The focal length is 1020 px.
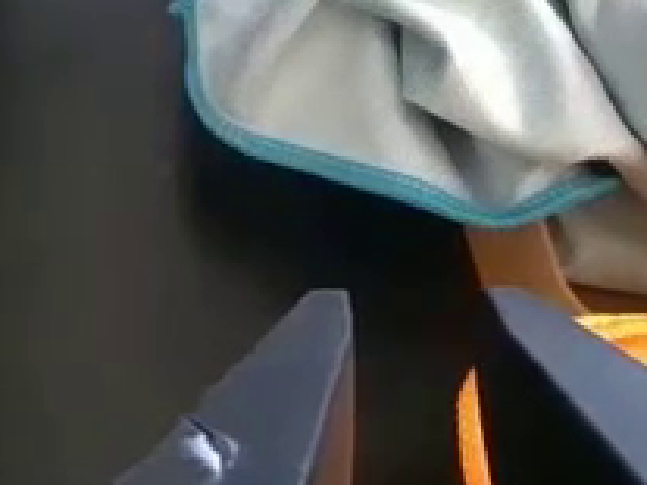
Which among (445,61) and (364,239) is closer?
(445,61)

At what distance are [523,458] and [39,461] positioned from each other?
0.227 metres

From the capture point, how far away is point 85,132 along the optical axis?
0.334 metres

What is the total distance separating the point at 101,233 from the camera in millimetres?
321

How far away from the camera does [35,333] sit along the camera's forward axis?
1.005 ft

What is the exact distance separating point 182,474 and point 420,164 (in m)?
0.205

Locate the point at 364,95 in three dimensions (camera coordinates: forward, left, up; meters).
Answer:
(0.273, -0.011, 0.040)

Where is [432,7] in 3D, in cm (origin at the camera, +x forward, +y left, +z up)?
(26.2, -2.9, 6.1)

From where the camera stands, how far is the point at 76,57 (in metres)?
0.344

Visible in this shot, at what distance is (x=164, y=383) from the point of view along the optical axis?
1.003ft

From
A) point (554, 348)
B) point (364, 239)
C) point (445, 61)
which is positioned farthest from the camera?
point (364, 239)

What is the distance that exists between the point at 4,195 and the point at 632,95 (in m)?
0.191

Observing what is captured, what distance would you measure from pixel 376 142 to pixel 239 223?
0.246ft

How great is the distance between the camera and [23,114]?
33.3cm

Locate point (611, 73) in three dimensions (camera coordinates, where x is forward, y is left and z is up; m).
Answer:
(0.264, -0.076, 0.044)

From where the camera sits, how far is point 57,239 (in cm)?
31.9

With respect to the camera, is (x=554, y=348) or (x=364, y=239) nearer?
(x=554, y=348)

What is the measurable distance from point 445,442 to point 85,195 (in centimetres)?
13.6

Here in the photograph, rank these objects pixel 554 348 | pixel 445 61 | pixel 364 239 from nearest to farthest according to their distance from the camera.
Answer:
pixel 554 348
pixel 445 61
pixel 364 239

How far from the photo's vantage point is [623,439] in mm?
72

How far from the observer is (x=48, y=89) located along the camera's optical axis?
0.338m
